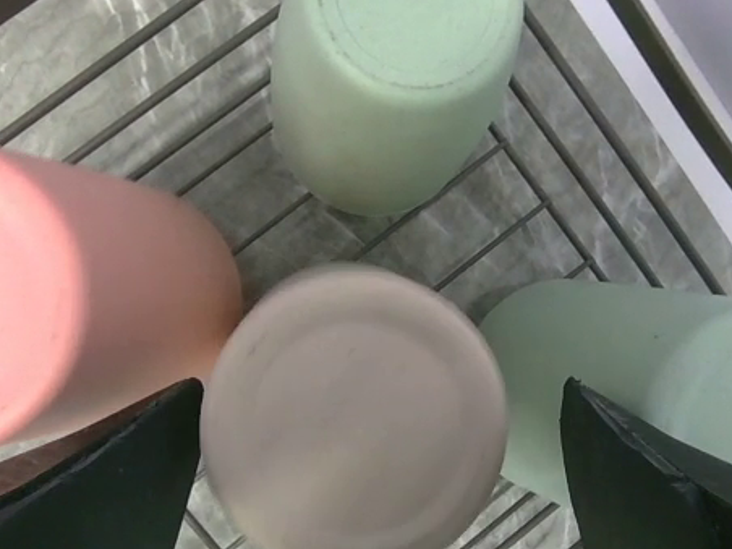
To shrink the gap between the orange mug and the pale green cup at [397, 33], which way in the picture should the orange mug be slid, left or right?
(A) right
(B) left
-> (A)
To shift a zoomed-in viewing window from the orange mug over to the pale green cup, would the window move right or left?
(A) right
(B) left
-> (A)
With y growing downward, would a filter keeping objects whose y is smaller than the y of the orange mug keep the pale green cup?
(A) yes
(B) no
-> (A)
